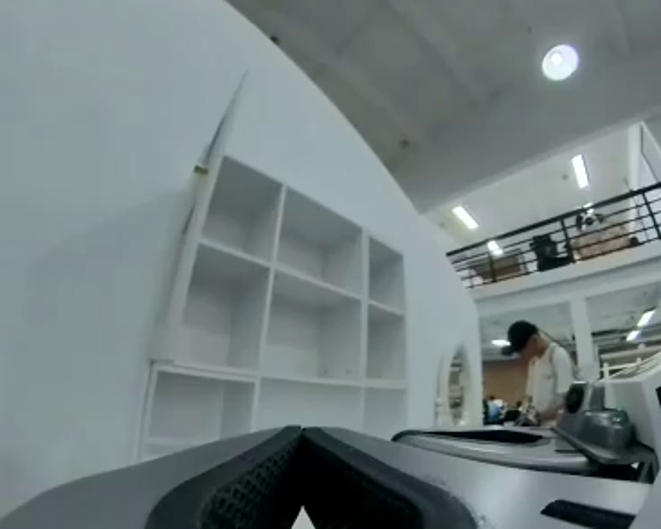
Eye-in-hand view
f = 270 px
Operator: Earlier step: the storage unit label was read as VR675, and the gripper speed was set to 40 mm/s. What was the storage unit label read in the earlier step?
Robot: VR675
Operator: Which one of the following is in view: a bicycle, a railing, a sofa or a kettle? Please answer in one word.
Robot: Railing
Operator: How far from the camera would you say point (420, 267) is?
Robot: Looks like 1.92 m.
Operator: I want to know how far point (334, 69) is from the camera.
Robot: Around 3.95 m.
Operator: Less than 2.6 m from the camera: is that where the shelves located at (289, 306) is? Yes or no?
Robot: yes
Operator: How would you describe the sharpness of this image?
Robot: The image is somewhat soft and lacks fine detail.
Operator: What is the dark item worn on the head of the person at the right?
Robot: A black cap
